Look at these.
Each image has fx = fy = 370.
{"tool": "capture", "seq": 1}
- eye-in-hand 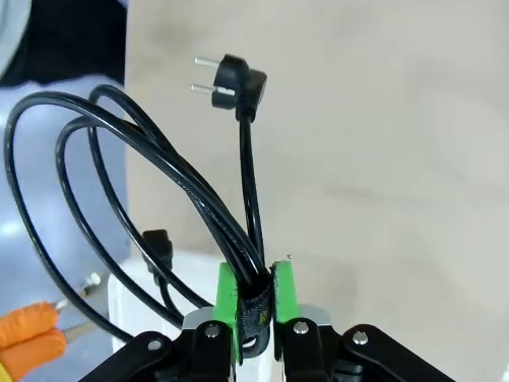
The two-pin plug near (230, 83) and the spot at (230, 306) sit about 12.9 centimeters from each other.
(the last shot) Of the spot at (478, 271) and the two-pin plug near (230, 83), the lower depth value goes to the two-pin plug near (230, 83).
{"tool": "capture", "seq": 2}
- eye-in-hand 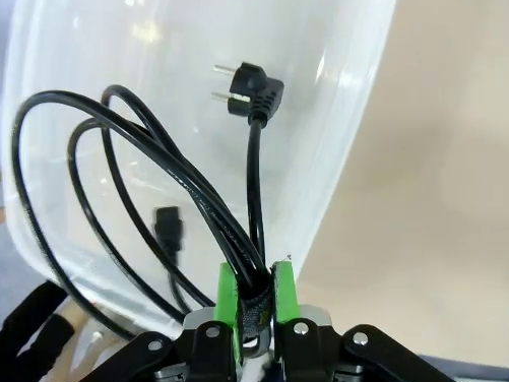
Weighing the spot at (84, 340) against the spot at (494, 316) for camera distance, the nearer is the spot at (494, 316).
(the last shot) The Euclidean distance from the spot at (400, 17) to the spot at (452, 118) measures 8.8 centimeters.
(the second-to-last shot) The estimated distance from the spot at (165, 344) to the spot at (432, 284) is 41.6 centimeters.
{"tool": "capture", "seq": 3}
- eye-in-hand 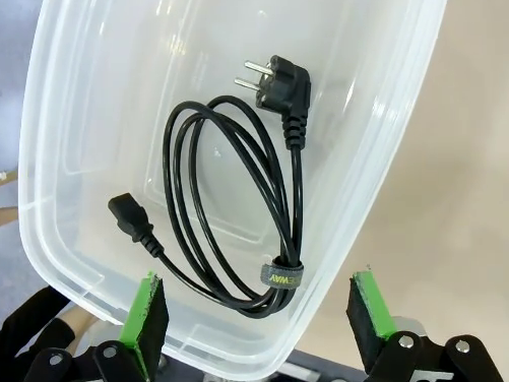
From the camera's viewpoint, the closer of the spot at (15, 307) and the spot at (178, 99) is the spot at (178, 99).
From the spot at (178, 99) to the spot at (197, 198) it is 8.1 centimeters.
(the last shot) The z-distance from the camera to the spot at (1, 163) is 156.7 centimeters.
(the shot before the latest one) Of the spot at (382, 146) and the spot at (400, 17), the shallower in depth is the spot at (400, 17).
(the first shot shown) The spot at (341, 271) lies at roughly 45.3 centimeters from the camera.
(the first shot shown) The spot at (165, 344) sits 9.9 centimeters from the camera.
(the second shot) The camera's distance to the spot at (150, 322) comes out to 22.9 centimeters.
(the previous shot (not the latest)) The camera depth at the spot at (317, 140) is 28.2 centimeters.
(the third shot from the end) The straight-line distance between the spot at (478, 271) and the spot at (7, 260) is 258.9 centimeters.
